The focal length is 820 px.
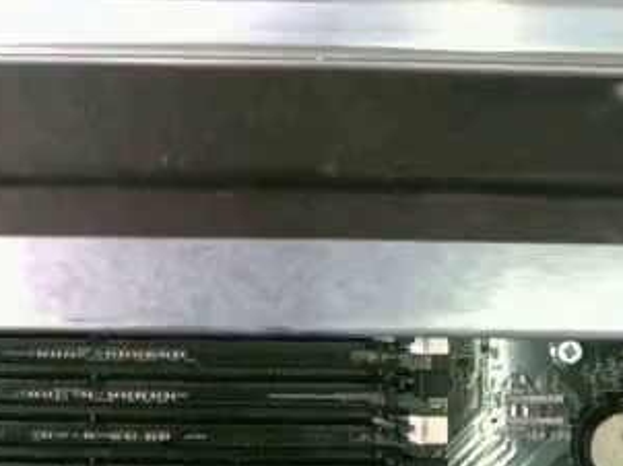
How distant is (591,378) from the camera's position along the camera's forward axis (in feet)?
0.71

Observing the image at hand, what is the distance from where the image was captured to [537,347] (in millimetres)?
214

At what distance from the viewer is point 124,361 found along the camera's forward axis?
0.649ft

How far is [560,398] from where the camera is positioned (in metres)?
0.21

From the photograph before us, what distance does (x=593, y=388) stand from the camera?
21.5 cm

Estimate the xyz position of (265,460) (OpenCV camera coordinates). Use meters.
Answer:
(-0.011, 0.056, 0.200)

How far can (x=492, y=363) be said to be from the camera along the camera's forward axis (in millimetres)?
212

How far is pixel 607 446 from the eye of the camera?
0.21 meters

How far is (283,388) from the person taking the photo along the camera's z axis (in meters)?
0.20

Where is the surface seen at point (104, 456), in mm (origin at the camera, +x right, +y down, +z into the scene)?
(-51, 55, 195)

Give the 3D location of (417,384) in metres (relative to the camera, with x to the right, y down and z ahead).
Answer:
(0.025, 0.036, 0.195)

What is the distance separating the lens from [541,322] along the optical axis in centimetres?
13.5
